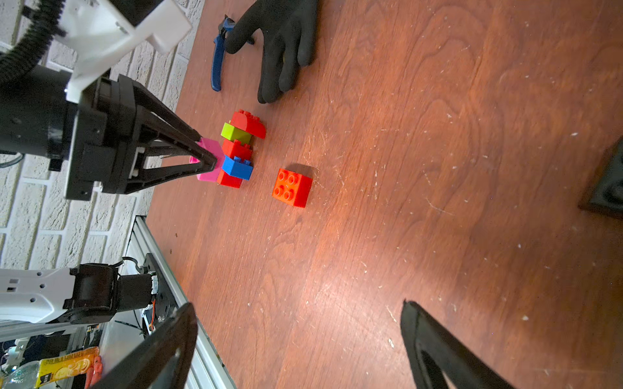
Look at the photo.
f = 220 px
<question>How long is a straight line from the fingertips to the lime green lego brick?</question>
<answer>Around 26.1 centimetres.</answer>
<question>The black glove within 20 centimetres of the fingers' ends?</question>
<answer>No.</answer>
